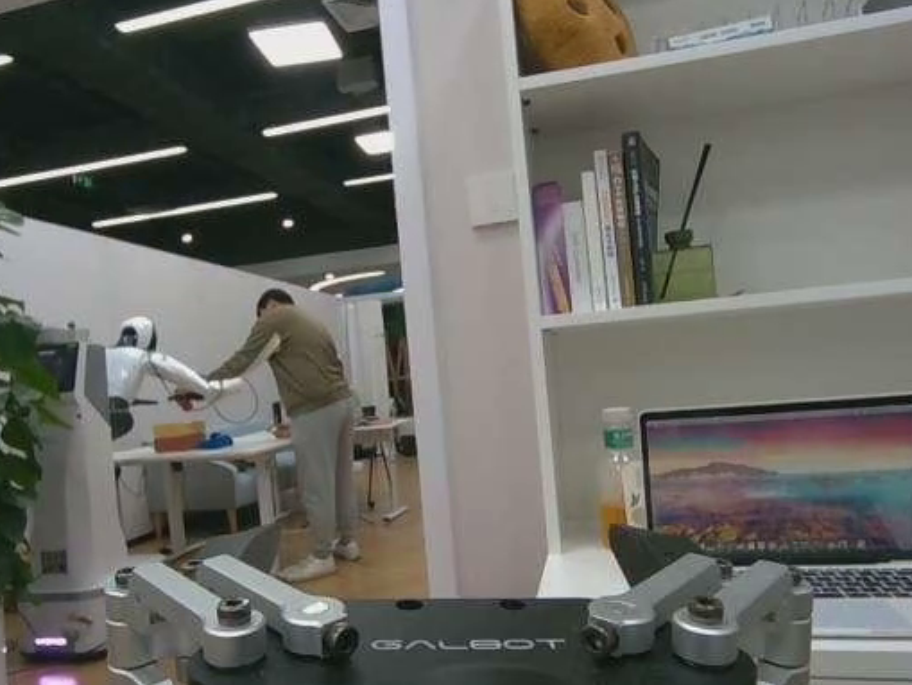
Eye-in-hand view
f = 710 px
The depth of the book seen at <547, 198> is 1061 mm.
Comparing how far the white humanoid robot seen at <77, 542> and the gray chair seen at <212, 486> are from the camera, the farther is the gray chair.
